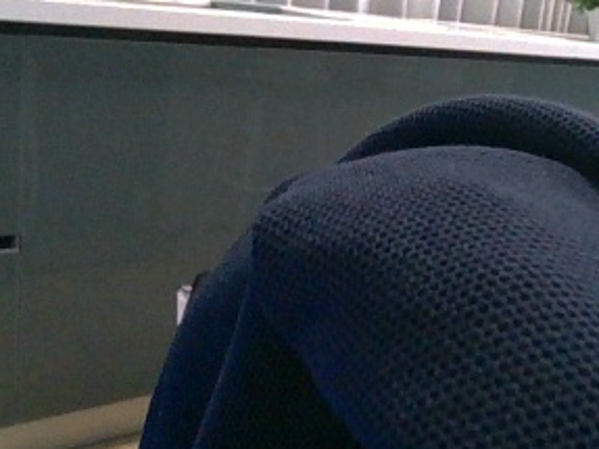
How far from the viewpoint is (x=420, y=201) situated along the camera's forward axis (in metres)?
0.076

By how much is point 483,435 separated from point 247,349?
34mm

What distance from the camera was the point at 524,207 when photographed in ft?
0.249

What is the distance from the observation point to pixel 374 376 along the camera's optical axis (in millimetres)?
68

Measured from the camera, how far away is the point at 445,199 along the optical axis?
0.076 metres

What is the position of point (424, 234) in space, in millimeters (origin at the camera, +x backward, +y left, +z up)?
(-72, -11, -1)

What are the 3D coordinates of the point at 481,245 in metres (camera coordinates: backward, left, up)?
(-0.070, -0.016, -0.002)

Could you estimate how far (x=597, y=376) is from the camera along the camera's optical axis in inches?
2.47

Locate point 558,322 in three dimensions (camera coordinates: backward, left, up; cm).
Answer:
(-6.5, -2.0, -0.8)

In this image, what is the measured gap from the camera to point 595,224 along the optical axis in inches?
3.13

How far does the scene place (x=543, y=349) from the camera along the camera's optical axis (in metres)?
0.064

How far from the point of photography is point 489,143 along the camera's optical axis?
9.9 cm

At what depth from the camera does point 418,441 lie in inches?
2.55
